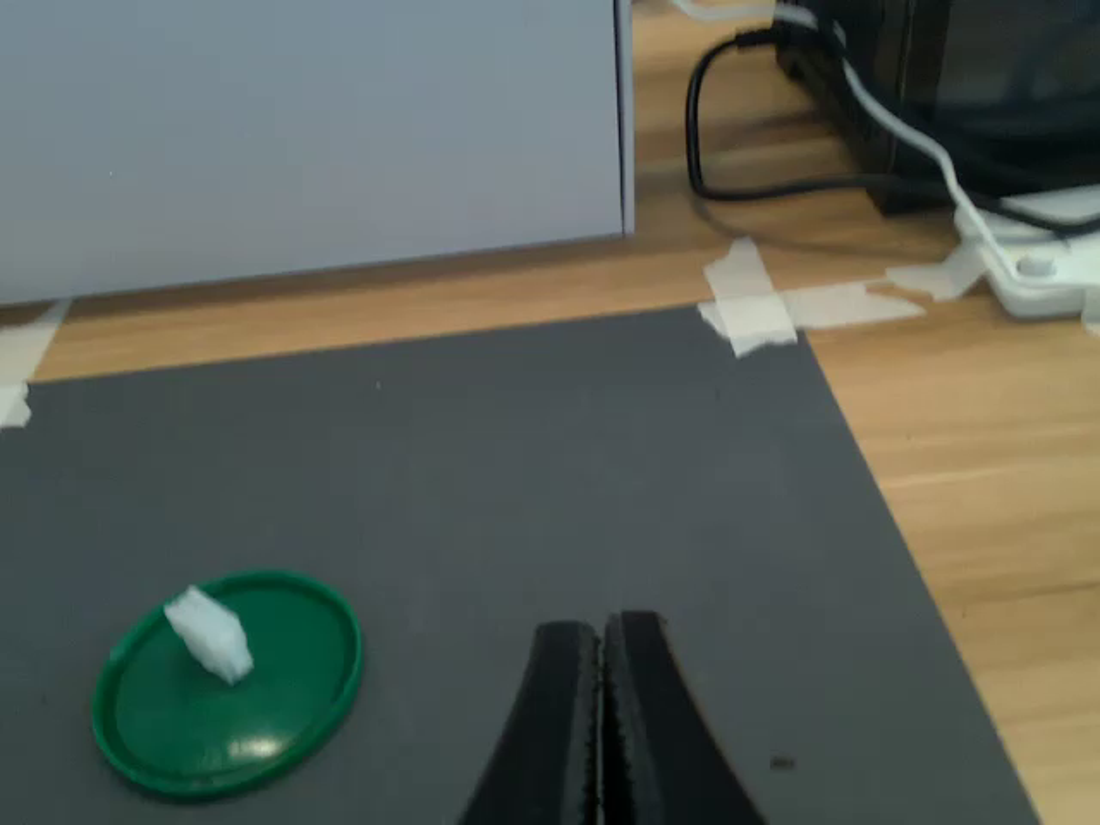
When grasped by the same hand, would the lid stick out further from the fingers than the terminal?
yes
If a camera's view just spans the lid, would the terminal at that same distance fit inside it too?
yes
